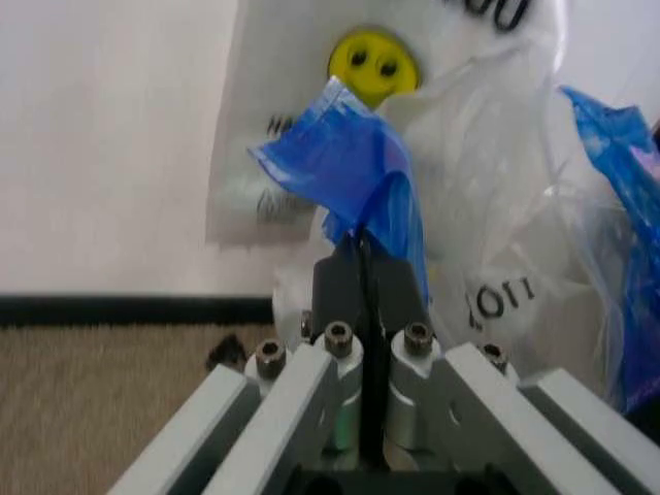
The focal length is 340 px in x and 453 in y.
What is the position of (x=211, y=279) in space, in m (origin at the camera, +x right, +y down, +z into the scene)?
(-0.174, 0.032, 0.500)

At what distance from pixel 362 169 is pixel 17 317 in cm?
55.9

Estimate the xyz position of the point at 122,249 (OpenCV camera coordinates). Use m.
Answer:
(-0.271, -0.003, 0.438)

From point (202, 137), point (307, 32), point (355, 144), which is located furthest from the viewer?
point (202, 137)

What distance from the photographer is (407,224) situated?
0.138 m

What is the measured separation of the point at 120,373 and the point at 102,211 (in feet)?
0.599

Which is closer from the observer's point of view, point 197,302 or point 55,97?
point 55,97

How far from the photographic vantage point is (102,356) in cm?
48.1

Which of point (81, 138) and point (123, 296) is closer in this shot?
point (81, 138)

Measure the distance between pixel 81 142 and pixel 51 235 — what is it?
11.5 centimetres

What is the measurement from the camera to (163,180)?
39.9 cm

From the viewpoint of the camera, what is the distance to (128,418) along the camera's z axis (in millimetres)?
446

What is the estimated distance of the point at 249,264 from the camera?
50.0cm

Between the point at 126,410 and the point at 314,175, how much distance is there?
452 millimetres

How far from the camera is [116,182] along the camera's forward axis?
1.273ft

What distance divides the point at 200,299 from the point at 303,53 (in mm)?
337

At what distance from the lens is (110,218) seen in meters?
0.410

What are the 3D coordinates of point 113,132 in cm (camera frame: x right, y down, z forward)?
(-23.0, -9.6, 35.7)

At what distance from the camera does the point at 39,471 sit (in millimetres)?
391

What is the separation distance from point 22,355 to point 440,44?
1.983 feet

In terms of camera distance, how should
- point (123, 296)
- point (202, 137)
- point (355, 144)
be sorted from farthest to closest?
point (123, 296) → point (202, 137) → point (355, 144)

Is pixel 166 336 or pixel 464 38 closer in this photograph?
pixel 464 38

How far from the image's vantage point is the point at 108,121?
0.350 metres
